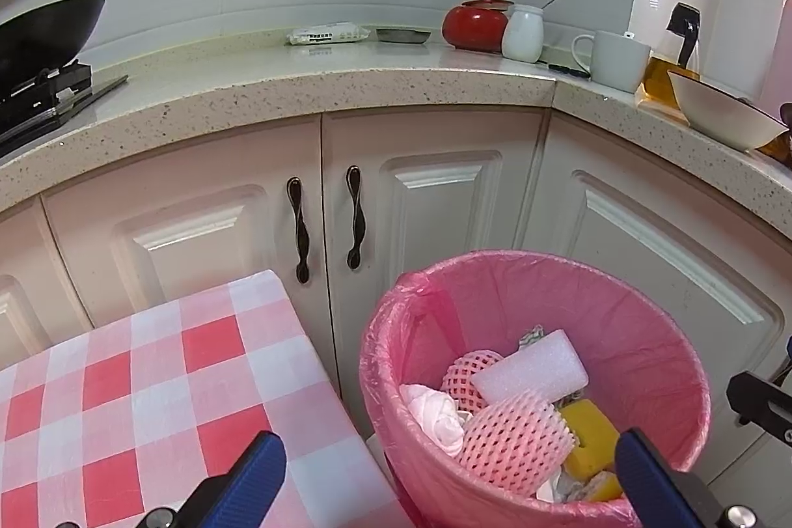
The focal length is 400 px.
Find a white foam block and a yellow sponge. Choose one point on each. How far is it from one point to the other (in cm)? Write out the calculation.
White foam block: pixel (548, 368), depth ~ 31.3 cm
Yellow sponge: pixel (595, 453), depth ~ 31.2 cm
Gap across the image ~ 8.7 cm
Depth gap = 31.3 - 31.2 = 0.1 cm
Total distance = sqrt(gap across the image**2 + depth gap**2) = sqrt(8.7**2 + 0.1**2) = 8.7 cm
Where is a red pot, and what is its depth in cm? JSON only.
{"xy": [476, 24], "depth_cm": 61.2}
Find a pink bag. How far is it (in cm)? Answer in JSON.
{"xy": [476, 301], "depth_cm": 34.6}
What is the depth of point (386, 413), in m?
0.213
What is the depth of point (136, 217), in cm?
28.0
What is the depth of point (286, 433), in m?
0.260
